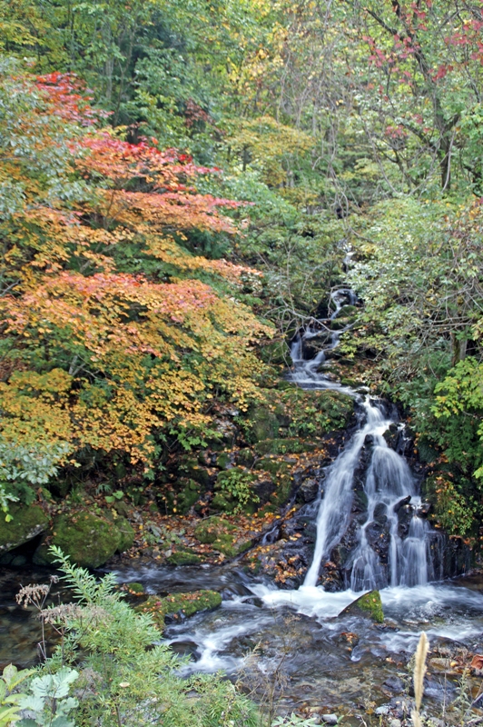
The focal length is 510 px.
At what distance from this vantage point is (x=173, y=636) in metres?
6.41

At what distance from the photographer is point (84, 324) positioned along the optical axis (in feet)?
19.9

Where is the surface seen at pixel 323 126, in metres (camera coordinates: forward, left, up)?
(16.27, -2.62, 7.55)

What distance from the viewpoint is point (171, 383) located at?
925 cm

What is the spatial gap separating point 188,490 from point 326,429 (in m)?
3.24

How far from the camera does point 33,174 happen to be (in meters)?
6.60

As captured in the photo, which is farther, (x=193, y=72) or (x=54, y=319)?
(x=193, y=72)

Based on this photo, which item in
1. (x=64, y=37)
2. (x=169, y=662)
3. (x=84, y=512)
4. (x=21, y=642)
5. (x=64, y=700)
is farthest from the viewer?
(x=64, y=37)

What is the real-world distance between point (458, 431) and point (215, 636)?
5.73 metres

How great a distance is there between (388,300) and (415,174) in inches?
142

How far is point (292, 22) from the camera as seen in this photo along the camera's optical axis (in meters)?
12.9

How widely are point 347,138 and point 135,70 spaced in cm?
1142

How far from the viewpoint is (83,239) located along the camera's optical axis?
24.2 feet

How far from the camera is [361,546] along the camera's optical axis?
866 centimetres

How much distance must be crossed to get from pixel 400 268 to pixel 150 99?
228 inches

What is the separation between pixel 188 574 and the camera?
8.20 meters

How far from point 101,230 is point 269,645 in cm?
575

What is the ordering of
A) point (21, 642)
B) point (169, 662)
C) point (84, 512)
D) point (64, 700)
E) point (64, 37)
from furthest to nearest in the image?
point (64, 37)
point (84, 512)
point (21, 642)
point (169, 662)
point (64, 700)

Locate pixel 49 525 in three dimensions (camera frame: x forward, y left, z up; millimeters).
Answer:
(8055, 3037, -2564)

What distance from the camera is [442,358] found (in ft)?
32.6

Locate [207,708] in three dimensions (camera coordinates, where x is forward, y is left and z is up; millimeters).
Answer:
(2863, 191, -1937)

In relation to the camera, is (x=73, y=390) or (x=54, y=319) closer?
(x=54, y=319)
